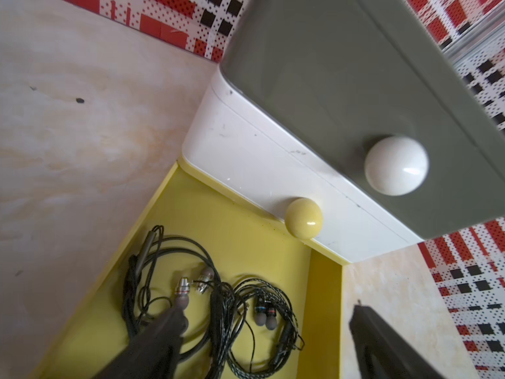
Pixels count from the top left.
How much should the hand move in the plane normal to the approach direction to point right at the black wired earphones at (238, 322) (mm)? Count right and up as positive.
[-26, -99]
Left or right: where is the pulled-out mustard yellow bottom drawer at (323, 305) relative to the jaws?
right
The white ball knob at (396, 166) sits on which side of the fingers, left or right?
right
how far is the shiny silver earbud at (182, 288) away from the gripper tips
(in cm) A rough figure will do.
12
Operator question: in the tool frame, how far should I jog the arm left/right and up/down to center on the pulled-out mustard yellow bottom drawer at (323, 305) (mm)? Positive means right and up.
[59, -114]
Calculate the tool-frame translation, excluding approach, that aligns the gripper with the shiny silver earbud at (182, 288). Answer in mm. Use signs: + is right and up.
[-73, -66]
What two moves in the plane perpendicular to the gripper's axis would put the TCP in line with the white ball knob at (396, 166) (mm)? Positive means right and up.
[63, 51]
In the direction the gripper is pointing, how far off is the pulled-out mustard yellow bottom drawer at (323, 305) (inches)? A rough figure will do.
4
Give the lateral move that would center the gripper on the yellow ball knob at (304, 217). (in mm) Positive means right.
26
